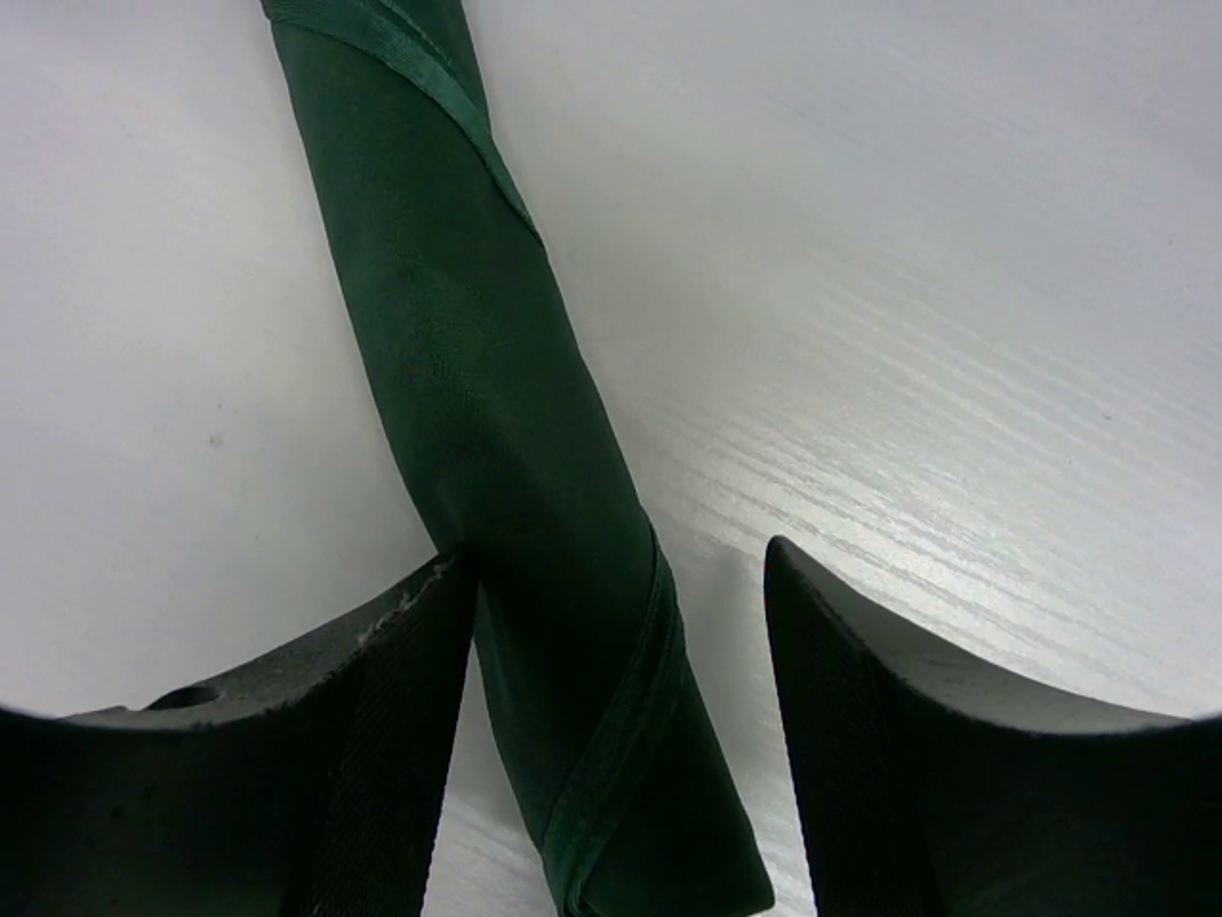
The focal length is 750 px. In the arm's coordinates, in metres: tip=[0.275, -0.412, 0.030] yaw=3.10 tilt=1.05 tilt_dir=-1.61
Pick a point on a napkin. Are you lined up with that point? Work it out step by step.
Napkin: at (497, 421)
Going straight down, the gripper lands at: (613, 555)
Gap right in the image ≈ -0.023 m
Gap up in the image ≈ 0.026 m
Image right, in the arm's axes = (cos(yaw), sin(yaw)) = (cos(3.10), sin(3.10)) = (-0.999, 0.042)
Image up, in the arm's axes = (-sin(yaw), cos(yaw)) = (-0.042, -0.999)
Move = gap right × image right + gap up × image up = -0.023 × (-0.999, 0.042) + 0.026 × (-0.042, -0.999) = (0.022, -0.027) m
New position = tip + move = (0.275, -0.412) + (0.022, -0.027) = (0.297, -0.439) m
Distance to move = √(0.022² + (-0.027)²) = 0.035 m
Lined up (within 0.02 m)? 0.035 ≥ 0.02, so no
